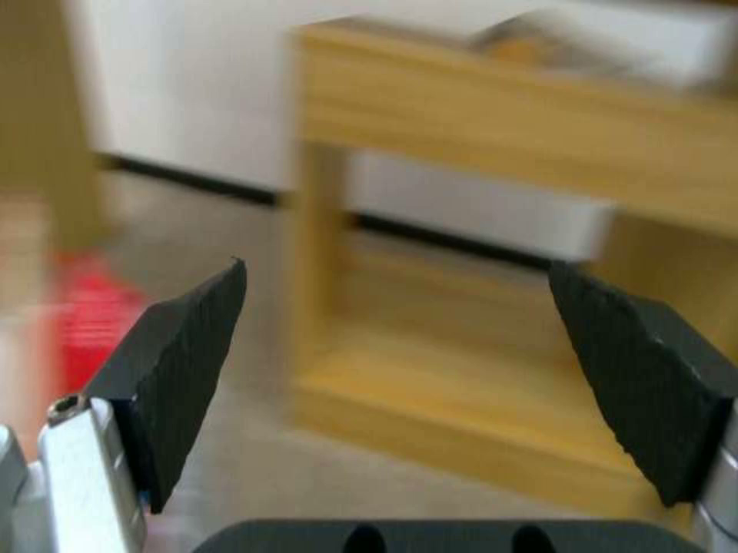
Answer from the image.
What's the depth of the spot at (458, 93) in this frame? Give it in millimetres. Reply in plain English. The estimated depth of the spot at (458, 93) from the camera is 392 mm.
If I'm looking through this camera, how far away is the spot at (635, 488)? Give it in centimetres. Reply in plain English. The range from the camera to the spot at (635, 488) is 54.8 cm.
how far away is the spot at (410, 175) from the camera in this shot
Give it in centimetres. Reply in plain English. Measured from the camera, the spot at (410, 175) is 107.8 cm away.
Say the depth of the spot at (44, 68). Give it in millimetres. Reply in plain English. In this image, the depth of the spot at (44, 68) is roughly 769 mm.
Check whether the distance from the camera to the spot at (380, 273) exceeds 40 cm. yes
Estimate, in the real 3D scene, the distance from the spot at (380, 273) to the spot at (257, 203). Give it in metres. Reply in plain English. In the real scene, the spot at (380, 273) and the spot at (257, 203) are separated by 0.564 m, point to point.
